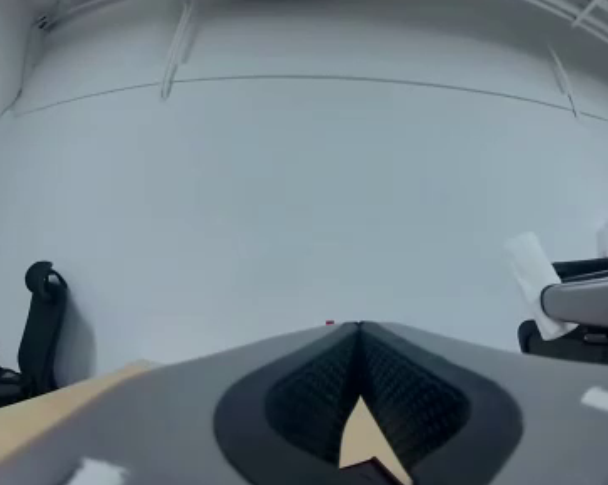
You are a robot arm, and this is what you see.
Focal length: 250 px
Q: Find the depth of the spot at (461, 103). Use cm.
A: 109
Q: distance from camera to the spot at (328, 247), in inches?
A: 41
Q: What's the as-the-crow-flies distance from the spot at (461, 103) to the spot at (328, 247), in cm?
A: 109
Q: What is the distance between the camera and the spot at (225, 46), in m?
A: 1.27
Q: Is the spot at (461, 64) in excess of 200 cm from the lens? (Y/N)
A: N
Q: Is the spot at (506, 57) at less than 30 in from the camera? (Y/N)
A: N
